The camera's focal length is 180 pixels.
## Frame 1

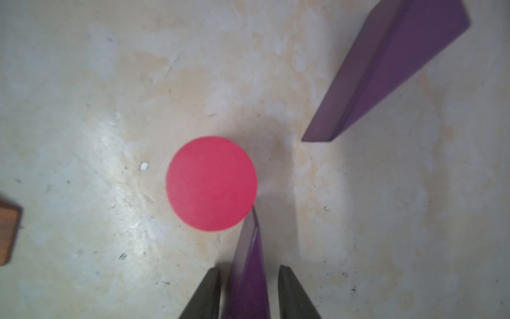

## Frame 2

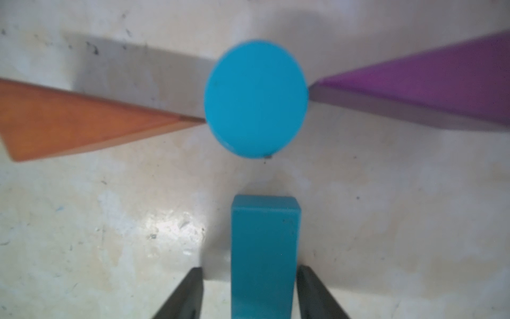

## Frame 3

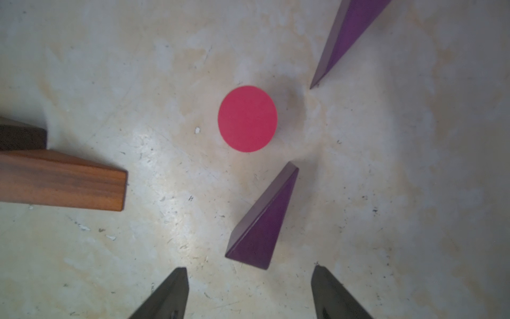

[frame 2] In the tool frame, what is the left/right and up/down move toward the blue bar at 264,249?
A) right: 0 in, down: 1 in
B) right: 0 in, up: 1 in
B) right: 0 in, up: 1 in
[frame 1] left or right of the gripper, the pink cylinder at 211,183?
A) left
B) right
A) left
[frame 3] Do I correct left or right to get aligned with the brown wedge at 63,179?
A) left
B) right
A) left
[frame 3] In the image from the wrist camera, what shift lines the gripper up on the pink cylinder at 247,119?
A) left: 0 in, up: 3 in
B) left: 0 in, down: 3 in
A) left: 0 in, up: 3 in
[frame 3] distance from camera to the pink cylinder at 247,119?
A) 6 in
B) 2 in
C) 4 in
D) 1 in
C) 4 in
